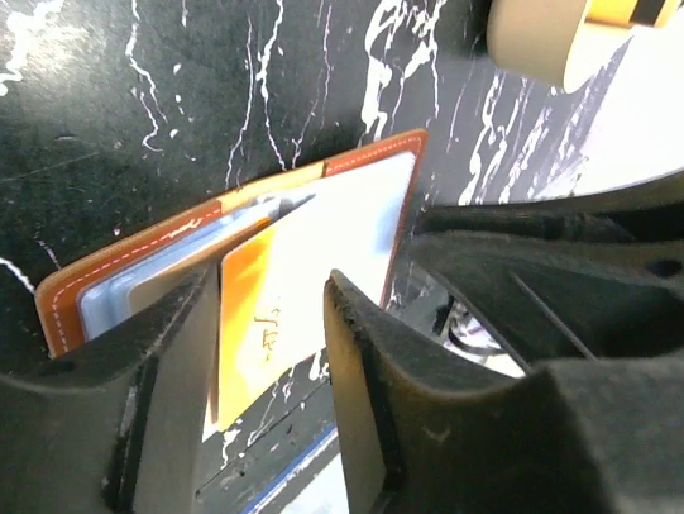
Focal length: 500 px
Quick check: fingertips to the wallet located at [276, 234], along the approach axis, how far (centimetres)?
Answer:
Roughly 2 cm.
